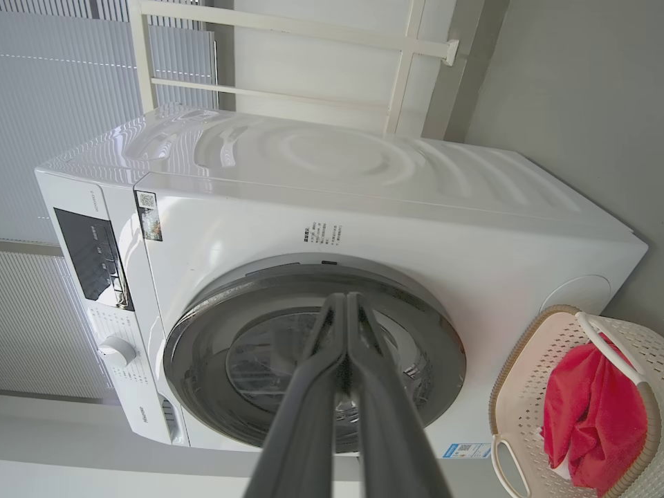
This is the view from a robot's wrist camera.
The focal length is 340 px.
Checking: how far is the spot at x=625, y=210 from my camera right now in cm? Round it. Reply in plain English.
Maybe 56 centimetres.
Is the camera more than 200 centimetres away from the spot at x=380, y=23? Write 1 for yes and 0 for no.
0
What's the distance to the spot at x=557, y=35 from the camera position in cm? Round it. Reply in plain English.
Looks like 79 centimetres.
